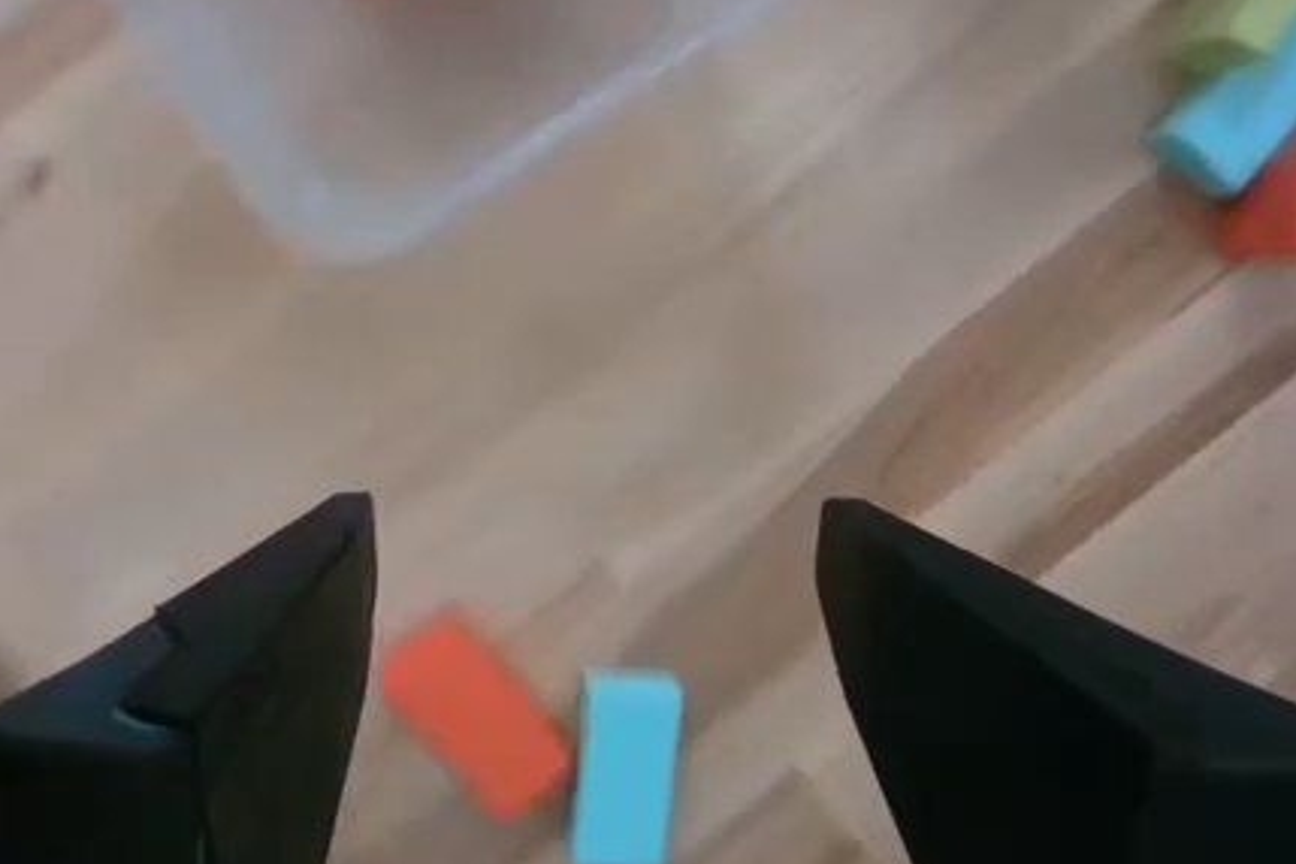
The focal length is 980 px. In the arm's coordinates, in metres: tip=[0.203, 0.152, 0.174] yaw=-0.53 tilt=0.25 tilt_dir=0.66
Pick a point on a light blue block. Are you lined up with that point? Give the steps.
Light blue block: pixel (1237, 116)
Spot straight below the gripper: (513, 370)
Error right in the picture ≈ 0.223 m
Error up in the picture ≈ 0.075 m
Picture right, in the arm's axes = (cos(yaw), sin(yaw)) = (cos(-0.53), sin(-0.53)) = (0.863, -0.506)
Picture up, in the arm's axes = (-sin(yaw), cos(yaw)) = (0.506, 0.863)
Move = error right * picture right + error up * picture up = 0.223 * (0.863, -0.506) + 0.075 * (0.506, 0.863) = (0.230, -0.048) m
Target = tip + move = (0.203, 0.152) + (0.230, -0.048) = (0.433, 0.104) m
Length of the move = sqrt(0.230^2 + (-0.048)^2) = 0.235 m
Lined up (within 0.02 m)? 0.235 >= 0.02, so no
